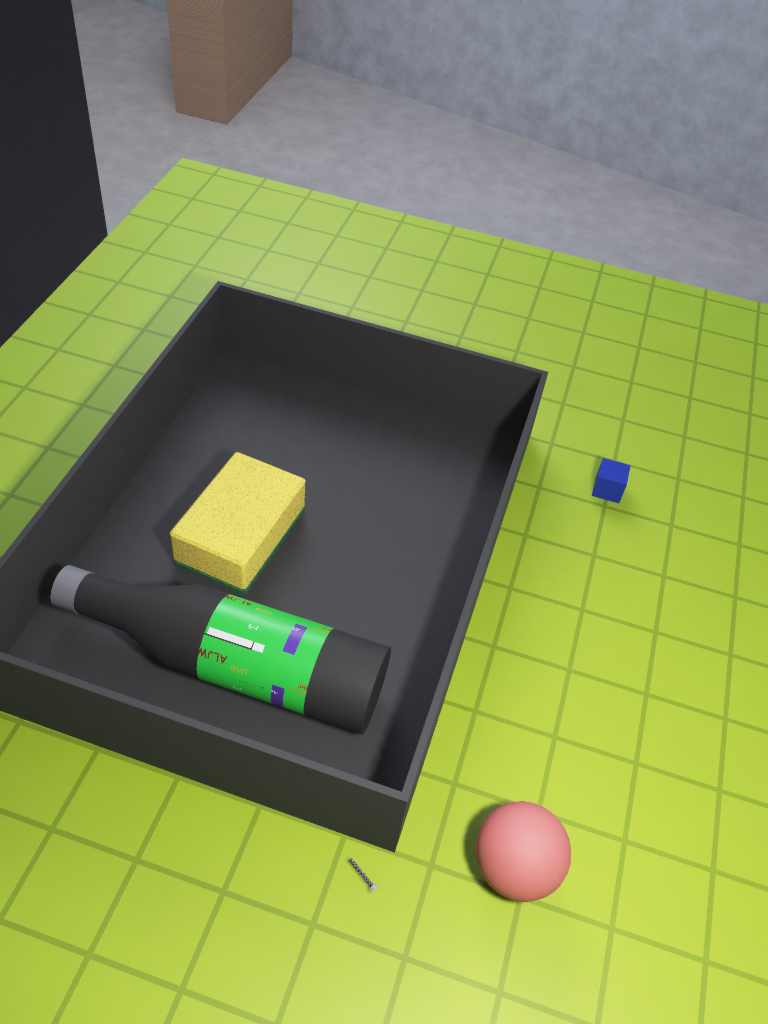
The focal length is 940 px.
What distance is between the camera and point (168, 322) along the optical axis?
0.90 m

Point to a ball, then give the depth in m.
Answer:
[523,851], 0.536 m

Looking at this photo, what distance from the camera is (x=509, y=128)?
304.0 centimetres

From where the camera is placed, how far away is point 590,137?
9.593 feet

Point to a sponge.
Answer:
(238, 522)

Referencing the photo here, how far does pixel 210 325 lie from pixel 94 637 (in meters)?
0.31

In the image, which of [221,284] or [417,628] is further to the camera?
[221,284]

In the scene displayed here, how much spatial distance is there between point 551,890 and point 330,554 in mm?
297

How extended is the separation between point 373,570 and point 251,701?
0.14m

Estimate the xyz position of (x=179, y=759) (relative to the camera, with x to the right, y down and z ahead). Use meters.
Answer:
(-0.128, 0.155, 0.587)

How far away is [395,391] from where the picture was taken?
84.8cm

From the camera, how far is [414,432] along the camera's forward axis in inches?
32.57

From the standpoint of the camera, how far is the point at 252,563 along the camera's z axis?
2.247 ft

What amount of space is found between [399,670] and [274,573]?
0.407 ft

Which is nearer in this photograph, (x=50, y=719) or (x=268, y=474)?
(x=50, y=719)

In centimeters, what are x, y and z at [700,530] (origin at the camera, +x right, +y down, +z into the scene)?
(26.4, 1.5, 78.4)

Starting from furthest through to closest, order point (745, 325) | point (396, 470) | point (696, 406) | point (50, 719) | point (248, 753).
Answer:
point (745, 325)
point (696, 406)
point (396, 470)
point (50, 719)
point (248, 753)

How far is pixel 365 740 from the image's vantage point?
62.9 cm

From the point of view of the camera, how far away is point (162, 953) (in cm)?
53.5
